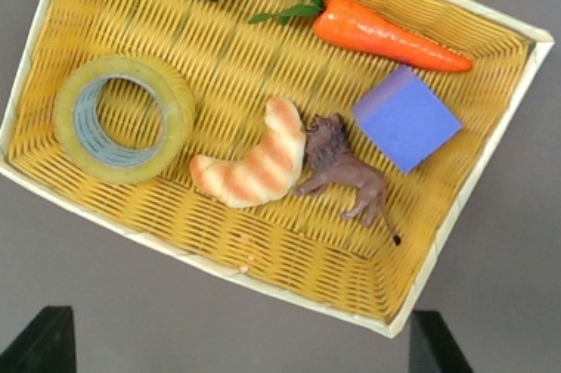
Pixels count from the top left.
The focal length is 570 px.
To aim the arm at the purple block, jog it 4 inches to the right and 1 inch up.
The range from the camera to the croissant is 20 inches.
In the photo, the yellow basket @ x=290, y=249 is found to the right of the gripper.
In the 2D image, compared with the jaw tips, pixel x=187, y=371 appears lower.
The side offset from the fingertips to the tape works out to 5 inches to the left.
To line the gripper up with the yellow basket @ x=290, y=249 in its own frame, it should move 1 inch to the right and 4 inches down.
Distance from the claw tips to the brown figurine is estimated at 14 inches.
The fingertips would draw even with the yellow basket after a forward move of 14 inches.
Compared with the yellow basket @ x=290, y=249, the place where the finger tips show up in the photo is lower.
